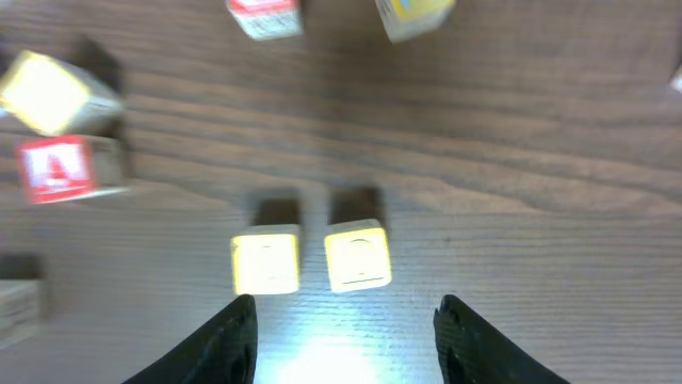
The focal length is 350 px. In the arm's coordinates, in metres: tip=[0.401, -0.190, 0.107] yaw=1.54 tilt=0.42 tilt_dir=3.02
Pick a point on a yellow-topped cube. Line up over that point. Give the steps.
Yellow-topped cube: at (266, 246)
Spot straight below the gripper: (335, 254)
Offset right in the picture ≈ -0.034 m
Offset up in the picture ≈ 0.004 m
Picture right, in the arm's axes = (cos(yaw), sin(yaw)) = (cos(1.54), sin(1.54)) = (0.031, 1.000)
Picture up, in the arm's axes = (-sin(yaw), cos(yaw)) = (-1.000, 0.031)
Move = offset right · picture right + offset up · picture up = -0.034 · (0.031, 1.000) + 0.004 · (-1.000, 0.031) = (-0.005, -0.034) m
New position = tip + move = (0.401, -0.190) + (-0.005, -0.034) = (0.396, -0.224) m
Distance to move = √((-0.005)² + (-0.034)²) = 0.034 m
Lined up before moving (within 0.02 m)? 0.034 ≥ 0.02, so no
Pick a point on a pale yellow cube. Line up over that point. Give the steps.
Pale yellow cube: at (356, 245)
Spot straight below the gripper: (335, 254)
Offset right in the picture ≈ 0.011 m
Offset up in the picture ≈ 0.004 m
Picture right, in the arm's axes = (cos(yaw), sin(yaw)) = (cos(1.54), sin(1.54)) = (0.031, 1.000)
Picture up, in the arm's axes = (-sin(yaw), cos(yaw)) = (-1.000, 0.031)
Move = offset right · picture right + offset up · picture up = 0.011 · (0.031, 1.000) + 0.004 · (-1.000, 0.031) = (-0.004, 0.011) m
New position = tip + move = (0.401, -0.190) + (-0.004, 0.011) = (0.397, -0.179) m
Distance to move = √((-0.004)² + 0.011²) = 0.012 m
Lined up before moving (within 0.02 m)? 0.012 < 0.02, so yes
